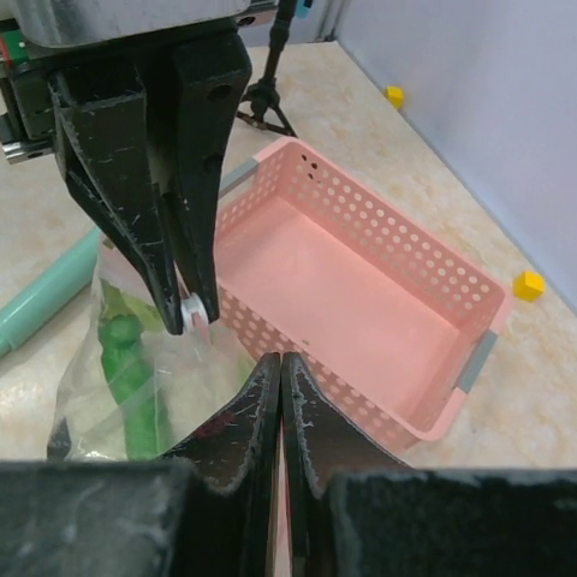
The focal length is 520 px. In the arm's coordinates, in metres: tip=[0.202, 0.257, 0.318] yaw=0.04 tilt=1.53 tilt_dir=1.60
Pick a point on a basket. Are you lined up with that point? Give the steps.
Basket: at (350, 291)
Spot straight below the gripper: (168, 564)
Gap right in the picture ≈ 0.155 m
Gap up in the picture ≈ 0.278 m
Picture right, in the arm's axes = (cos(yaw), sin(yaw)) = (cos(0.04), sin(0.04)) = (0.999, 0.040)
Picture up, in the arm's axes = (-sin(yaw), cos(yaw)) = (-0.040, 0.999)
Move = gap right × picture right + gap up × picture up = 0.155 × (0.999, 0.040) + 0.278 × (-0.040, 0.999) = (0.144, 0.284) m
Goal = tip + move = (0.202, 0.257) + (0.144, 0.284) = (0.346, 0.541) m
Length of the move = √(0.144² + 0.284²) = 0.318 m
Lined up (within 0.02 m)? 0.318 ≥ 0.02, so no
